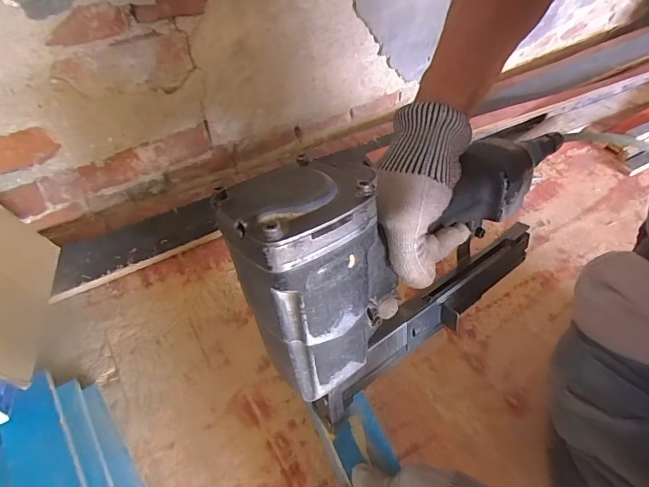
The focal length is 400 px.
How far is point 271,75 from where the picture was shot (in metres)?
0.59

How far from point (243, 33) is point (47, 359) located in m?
0.46

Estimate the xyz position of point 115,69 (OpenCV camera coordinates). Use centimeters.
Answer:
(-25.2, -21.0, 48.8)

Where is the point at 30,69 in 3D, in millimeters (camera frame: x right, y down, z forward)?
(-315, -186, 433)

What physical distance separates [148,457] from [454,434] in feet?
1.03

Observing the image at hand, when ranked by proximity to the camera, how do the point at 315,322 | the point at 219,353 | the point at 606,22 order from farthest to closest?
the point at 606,22
the point at 219,353
the point at 315,322

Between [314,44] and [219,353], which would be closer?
[219,353]

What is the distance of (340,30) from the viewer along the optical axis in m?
0.63

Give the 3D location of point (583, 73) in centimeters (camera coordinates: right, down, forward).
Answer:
(60.5, -39.6, 94.5)

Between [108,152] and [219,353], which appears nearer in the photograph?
[219,353]

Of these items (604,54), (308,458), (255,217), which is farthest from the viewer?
(604,54)

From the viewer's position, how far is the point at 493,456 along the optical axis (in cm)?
41.8

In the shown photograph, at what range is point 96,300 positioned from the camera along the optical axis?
0.50 meters

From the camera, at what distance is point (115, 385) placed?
17.18 inches

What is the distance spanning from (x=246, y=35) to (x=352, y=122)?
0.30 m

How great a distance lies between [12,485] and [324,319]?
0.33 m

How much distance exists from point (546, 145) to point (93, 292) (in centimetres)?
53.4

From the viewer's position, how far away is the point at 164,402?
42.5 cm

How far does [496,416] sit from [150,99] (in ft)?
1.86

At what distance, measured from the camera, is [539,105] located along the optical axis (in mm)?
801

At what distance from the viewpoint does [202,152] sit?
63.8 cm

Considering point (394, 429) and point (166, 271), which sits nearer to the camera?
point (394, 429)

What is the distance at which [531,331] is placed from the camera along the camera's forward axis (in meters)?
0.51
